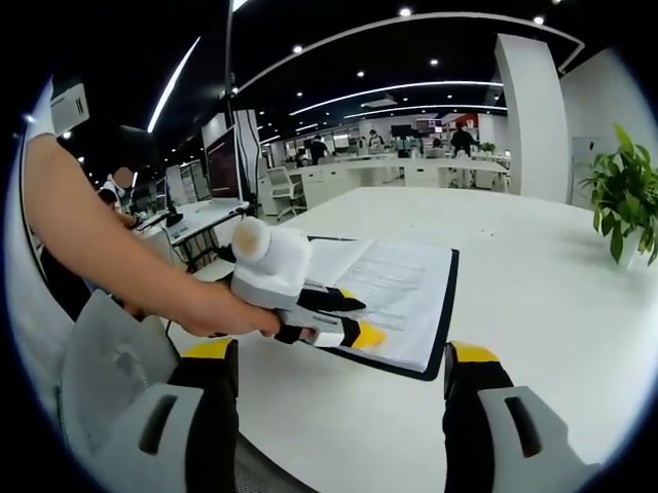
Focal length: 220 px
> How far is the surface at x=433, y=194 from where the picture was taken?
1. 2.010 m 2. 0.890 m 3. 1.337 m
2
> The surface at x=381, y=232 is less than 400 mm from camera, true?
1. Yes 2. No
2
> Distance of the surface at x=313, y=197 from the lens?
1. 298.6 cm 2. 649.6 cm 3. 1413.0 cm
1
